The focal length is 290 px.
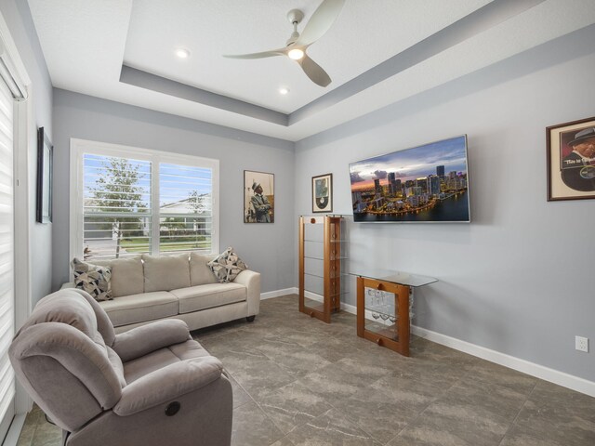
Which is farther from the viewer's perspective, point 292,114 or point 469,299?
point 292,114

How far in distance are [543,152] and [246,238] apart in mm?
3851

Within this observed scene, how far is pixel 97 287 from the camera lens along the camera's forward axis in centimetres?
308

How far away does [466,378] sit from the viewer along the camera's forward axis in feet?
8.18

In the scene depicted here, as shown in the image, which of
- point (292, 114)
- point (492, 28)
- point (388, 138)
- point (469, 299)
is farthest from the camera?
point (292, 114)

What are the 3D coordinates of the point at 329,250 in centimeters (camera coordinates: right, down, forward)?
(44, 38, 394)

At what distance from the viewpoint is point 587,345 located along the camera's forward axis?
2.27m

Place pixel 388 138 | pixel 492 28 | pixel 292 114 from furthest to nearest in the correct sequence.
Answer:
pixel 292 114, pixel 388 138, pixel 492 28

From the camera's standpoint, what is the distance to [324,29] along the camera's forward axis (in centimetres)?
200

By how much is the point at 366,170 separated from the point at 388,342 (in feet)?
6.89

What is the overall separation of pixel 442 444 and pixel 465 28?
308 centimetres

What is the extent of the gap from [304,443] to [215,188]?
11.6ft

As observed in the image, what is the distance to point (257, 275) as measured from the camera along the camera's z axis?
3.93 m

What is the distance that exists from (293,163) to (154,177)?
7.91 feet

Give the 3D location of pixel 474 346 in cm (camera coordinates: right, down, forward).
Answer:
(180, 125, 291)

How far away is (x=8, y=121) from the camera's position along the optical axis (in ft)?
6.27

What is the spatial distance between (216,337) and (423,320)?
2449 mm

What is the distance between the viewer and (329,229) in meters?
3.93

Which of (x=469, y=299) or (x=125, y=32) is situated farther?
(x=469, y=299)

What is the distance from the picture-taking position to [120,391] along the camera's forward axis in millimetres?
1260

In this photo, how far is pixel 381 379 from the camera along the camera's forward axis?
2.49m

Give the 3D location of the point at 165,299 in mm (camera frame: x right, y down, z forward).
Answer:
(-1488, 862, 3223)

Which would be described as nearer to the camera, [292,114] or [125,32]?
[125,32]
